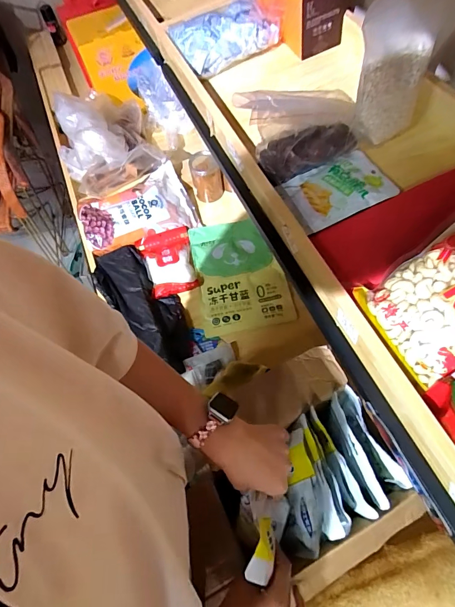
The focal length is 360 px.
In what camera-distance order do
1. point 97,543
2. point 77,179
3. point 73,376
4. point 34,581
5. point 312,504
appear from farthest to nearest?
point 77,179 → point 312,504 → point 73,376 → point 97,543 → point 34,581

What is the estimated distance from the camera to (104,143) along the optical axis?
1.02m

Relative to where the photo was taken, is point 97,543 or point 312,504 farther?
point 312,504

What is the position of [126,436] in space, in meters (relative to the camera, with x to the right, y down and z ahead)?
(-0.093, 0.123, 0.332)

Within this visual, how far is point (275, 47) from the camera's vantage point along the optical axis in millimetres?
733

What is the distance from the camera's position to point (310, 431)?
1.750 feet

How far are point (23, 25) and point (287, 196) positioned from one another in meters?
1.84

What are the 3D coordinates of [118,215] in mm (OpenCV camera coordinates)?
(-296, -240, 980)

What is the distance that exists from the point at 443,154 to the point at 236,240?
545 millimetres

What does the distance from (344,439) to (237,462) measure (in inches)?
8.27

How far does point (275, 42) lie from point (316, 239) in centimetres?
49.7

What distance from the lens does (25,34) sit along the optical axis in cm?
159.2

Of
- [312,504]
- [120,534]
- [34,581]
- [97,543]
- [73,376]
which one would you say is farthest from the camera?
[312,504]

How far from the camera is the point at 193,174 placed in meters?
1.00

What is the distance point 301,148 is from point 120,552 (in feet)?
1.69

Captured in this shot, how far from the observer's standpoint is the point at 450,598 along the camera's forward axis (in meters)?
0.52

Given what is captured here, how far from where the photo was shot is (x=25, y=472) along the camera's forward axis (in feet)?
0.67

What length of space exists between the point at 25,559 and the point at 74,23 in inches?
57.78

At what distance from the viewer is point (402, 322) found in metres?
0.39

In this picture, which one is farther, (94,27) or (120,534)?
(94,27)

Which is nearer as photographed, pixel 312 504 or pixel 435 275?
pixel 435 275

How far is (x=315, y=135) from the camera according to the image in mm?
521

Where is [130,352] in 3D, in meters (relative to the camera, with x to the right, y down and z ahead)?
(-0.104, 0.053, 0.388)
